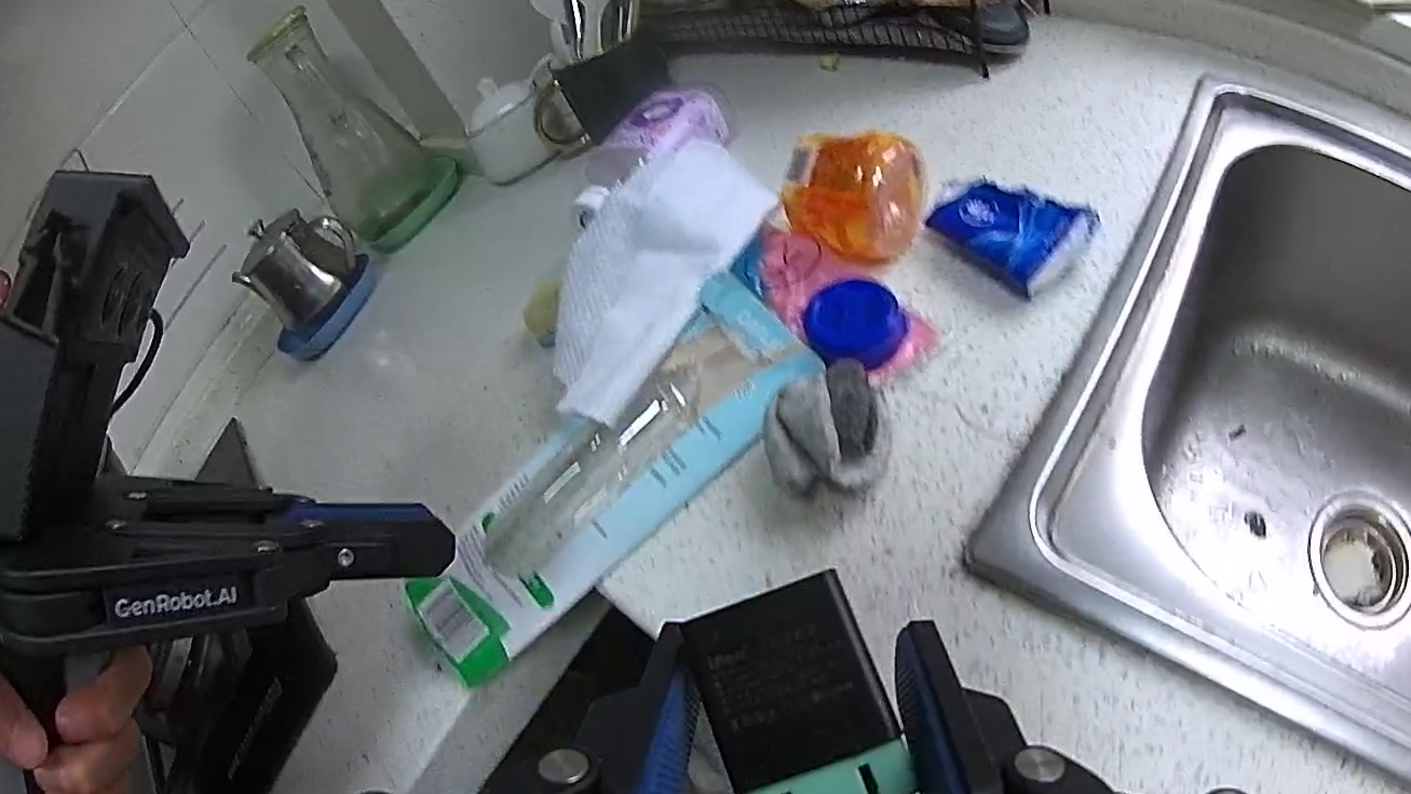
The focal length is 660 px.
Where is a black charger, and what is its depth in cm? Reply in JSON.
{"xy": [796, 697], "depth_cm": 10.5}
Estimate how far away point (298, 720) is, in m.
0.285
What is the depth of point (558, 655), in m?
0.310
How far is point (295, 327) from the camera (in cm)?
46.5
